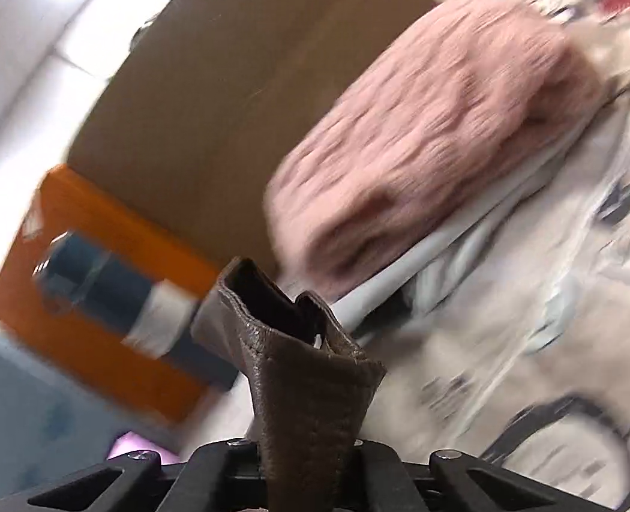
- folded pink sweater (x, y): (431, 131)
- depth at the spot at (533, 325): 18.0cm.
